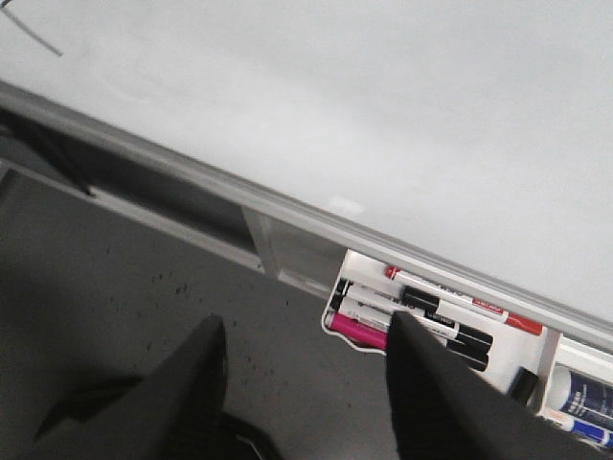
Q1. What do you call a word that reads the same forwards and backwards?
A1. a palindrome

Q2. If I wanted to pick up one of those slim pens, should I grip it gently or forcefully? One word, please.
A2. Gently

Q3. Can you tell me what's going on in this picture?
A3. A large white surface fills the top of the view, with a dark speckled floor visible below its edge. White holders near the lower right contain marker-like pens and a blue and white cylindrical item. Two dark, blurry gripper fingers reach in from the bottom.

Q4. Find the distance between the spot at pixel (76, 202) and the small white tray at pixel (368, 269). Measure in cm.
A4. Roughly 100.7 cm in a straight line.

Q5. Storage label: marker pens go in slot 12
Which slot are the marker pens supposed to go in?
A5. slot 12

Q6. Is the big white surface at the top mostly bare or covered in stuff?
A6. mostly bare

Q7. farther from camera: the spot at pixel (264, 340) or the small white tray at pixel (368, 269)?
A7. Looks like the spot at pixel (264, 340).

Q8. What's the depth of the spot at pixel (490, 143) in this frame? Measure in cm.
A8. 23.6 cm, roughly.

